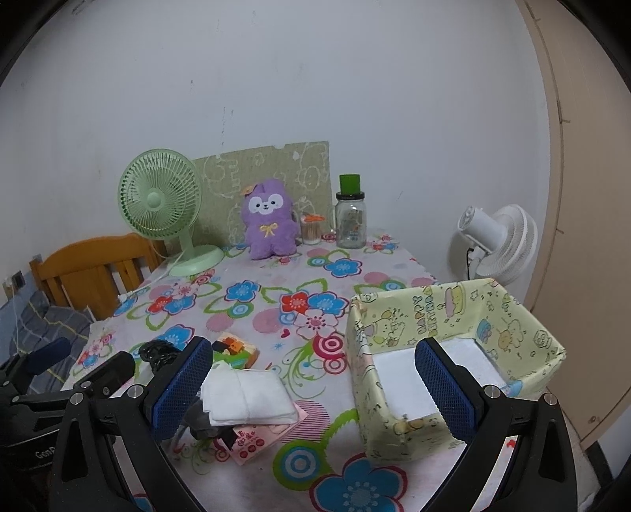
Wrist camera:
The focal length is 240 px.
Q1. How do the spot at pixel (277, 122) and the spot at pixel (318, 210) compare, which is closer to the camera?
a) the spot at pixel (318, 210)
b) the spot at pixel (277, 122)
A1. b) the spot at pixel (277, 122)

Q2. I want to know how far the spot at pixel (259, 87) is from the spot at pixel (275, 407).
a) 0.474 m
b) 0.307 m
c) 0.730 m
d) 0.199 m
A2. c) 0.730 m

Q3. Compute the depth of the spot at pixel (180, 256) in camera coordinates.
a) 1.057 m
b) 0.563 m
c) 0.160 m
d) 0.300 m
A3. b) 0.563 m

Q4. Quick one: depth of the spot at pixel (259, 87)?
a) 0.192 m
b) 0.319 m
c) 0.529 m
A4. c) 0.529 m

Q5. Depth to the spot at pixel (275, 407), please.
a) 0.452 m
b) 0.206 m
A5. b) 0.206 m

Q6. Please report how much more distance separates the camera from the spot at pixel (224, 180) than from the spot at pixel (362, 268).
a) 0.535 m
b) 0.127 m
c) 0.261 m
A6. b) 0.127 m

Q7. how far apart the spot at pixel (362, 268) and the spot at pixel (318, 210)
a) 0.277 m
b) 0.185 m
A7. a) 0.277 m

